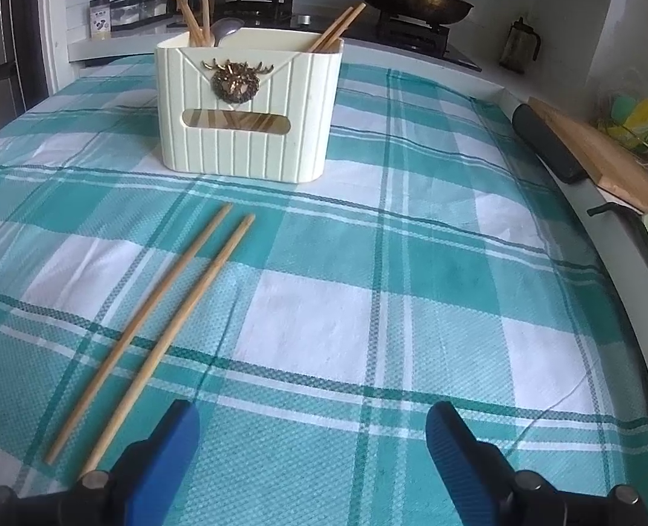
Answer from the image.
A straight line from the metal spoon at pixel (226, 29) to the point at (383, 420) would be 15.5 inches long.
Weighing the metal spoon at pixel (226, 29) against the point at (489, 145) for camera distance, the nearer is the metal spoon at pixel (226, 29).
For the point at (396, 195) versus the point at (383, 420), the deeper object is the point at (396, 195).
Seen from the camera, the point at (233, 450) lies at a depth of 6.3 inches.
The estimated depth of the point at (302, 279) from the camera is 9.9 inches.
